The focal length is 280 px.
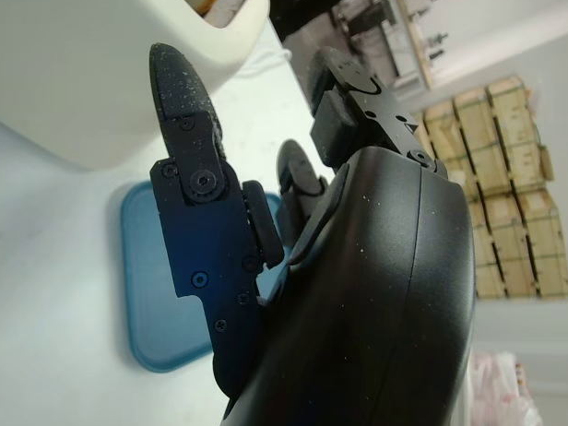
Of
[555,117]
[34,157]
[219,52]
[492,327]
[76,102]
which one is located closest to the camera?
[219,52]

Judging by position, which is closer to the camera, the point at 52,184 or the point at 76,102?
the point at 76,102

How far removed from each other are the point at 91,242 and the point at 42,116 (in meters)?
0.092

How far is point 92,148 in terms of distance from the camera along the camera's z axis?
0.188m

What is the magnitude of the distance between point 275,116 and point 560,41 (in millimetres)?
4014

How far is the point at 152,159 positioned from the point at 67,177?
0.074m

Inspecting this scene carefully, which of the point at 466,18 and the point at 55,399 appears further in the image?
the point at 466,18

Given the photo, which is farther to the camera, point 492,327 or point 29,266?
point 492,327

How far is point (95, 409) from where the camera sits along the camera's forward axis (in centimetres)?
18.5

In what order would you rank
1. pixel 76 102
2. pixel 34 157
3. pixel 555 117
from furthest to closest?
pixel 555 117
pixel 34 157
pixel 76 102

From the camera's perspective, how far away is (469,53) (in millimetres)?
3186

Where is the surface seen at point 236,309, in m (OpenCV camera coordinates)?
(-0.012, 0.024, 0.070)

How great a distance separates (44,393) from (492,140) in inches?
159.27

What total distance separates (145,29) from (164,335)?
0.724 ft

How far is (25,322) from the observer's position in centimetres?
16.5

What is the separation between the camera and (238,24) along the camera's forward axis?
144mm

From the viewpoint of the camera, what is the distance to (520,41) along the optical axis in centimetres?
296.0

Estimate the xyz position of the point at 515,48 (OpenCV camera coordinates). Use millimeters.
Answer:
(2509, -1781, 2979)

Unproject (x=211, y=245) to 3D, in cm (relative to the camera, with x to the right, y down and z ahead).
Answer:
(-1.9, 0.8, 7.1)

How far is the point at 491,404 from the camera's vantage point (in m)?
1.213

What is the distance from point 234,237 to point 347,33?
165.22 inches

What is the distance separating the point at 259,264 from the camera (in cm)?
7.3

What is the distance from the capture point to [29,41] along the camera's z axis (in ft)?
0.410
